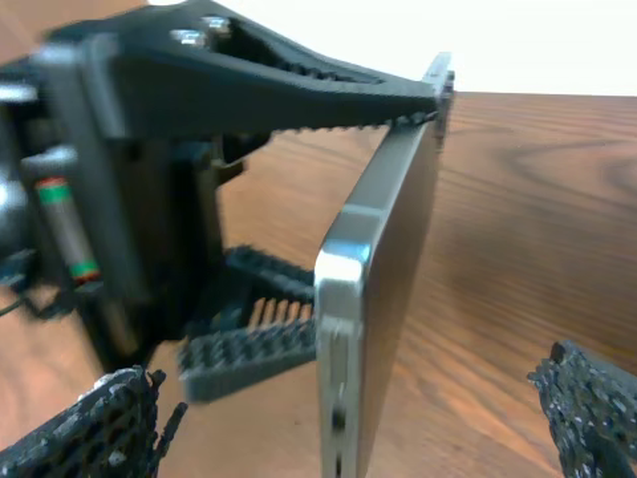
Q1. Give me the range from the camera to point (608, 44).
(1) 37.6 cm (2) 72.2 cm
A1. (1)

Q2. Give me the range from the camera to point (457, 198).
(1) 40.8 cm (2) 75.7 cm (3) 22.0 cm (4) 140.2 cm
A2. (1)

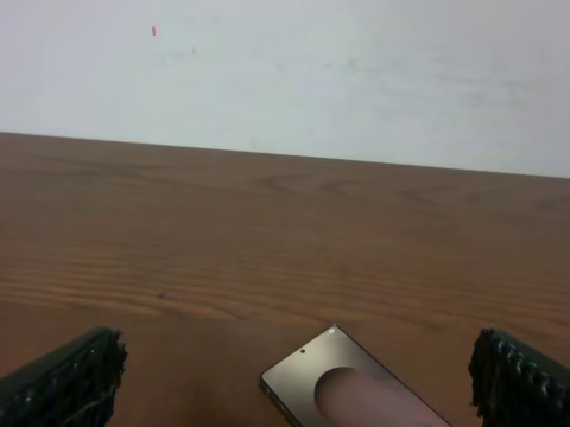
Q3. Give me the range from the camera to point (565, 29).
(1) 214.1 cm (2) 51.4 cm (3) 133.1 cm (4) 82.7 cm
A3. (2)

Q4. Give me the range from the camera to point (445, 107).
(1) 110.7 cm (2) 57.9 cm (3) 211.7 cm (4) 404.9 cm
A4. (2)

